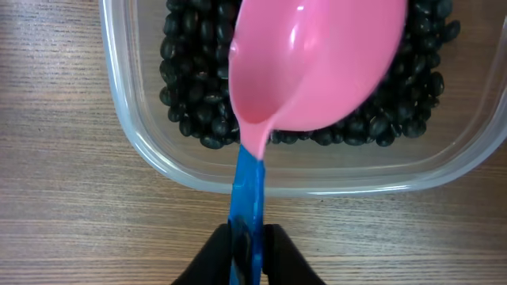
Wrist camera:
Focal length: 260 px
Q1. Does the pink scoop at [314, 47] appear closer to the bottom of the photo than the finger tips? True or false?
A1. False.

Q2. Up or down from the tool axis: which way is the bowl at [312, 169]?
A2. It's down.

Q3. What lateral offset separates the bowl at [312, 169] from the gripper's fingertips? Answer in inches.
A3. Should be 1.8 in to the right.

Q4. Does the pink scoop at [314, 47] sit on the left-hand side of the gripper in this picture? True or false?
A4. false

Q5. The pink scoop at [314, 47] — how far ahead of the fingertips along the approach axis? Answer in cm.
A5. Something like 2.7 cm.

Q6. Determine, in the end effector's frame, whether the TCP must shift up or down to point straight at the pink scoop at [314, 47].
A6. You'd move up.

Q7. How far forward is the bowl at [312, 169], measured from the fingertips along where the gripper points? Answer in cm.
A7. 9.1 cm from the fingertips.

